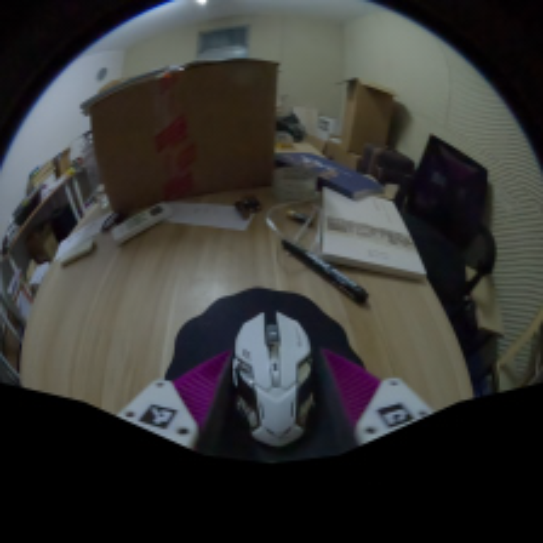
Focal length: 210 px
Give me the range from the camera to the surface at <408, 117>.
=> Maybe 48.3 in.
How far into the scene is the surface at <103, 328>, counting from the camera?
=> About 8.2 in.
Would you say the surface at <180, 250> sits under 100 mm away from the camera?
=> No.
